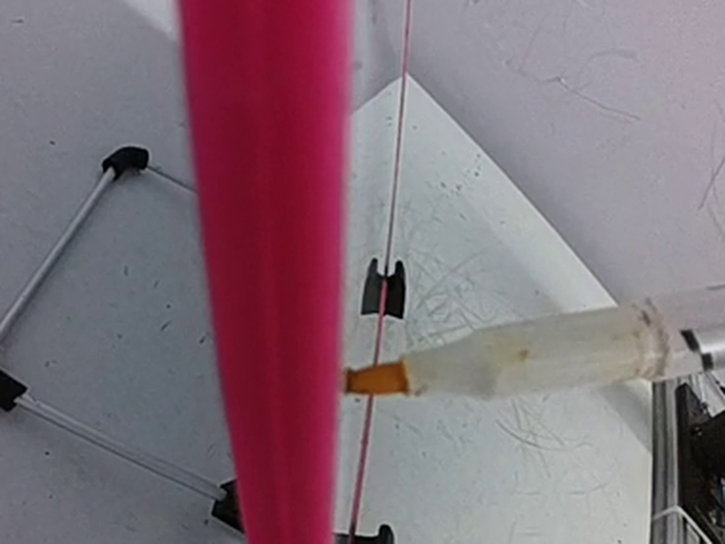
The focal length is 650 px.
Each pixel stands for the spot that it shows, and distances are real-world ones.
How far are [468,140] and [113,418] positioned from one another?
1.741ft

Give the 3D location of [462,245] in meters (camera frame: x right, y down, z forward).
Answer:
(0.078, -0.021, 0.500)

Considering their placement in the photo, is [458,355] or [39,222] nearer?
[458,355]

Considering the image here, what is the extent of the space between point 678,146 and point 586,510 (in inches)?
16.56

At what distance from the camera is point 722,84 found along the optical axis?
59.3 cm

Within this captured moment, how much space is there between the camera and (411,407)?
1.113ft

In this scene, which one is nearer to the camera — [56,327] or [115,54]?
[56,327]

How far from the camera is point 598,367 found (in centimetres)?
7.0

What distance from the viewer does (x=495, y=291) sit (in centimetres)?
49.4

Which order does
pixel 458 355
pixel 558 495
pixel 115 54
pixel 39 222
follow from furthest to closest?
1. pixel 558 495
2. pixel 115 54
3. pixel 39 222
4. pixel 458 355

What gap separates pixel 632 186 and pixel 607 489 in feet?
1.197

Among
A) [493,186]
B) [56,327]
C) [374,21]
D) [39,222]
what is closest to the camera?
[56,327]

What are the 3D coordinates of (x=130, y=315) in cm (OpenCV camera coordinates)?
(-9.5, 1.8, 25.5)

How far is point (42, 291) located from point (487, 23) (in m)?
0.570

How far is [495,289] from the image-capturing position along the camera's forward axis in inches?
19.43

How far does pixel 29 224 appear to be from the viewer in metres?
0.246

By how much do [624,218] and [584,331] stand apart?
67.6 cm

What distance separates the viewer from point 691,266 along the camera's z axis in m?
0.677

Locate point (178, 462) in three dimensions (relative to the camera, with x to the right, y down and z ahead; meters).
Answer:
(-0.068, 0.071, 0.229)

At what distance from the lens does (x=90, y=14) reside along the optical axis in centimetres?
36.6

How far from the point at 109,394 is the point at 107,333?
0.028m

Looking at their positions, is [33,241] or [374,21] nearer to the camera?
[33,241]

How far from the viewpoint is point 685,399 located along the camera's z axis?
0.606 m
